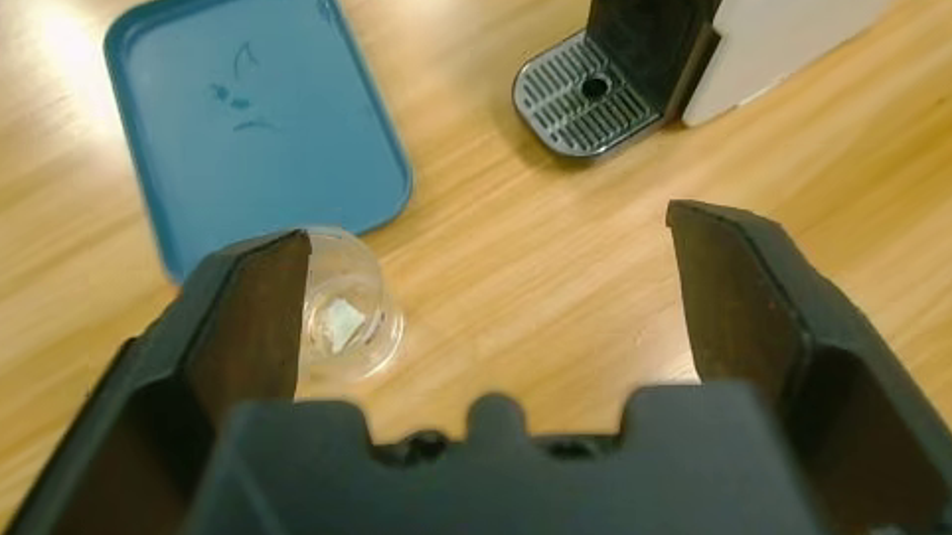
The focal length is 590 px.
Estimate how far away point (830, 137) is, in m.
0.399
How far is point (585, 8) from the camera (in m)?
0.437
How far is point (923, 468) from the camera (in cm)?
6.4
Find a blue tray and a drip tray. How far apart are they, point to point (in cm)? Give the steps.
Blue tray: pixel (259, 131), depth ≈ 41.2 cm
Drip tray: pixel (571, 95), depth ≈ 38.6 cm
Gap in the image plane ≈ 21.6 cm
Depth gap = 41.2 - 38.6 = 2.6 cm
Total distance = sqrt(gap in the image plane^2 + depth gap^2) = sqrt(21.6^2 + 2.6^2) = 21.8 cm
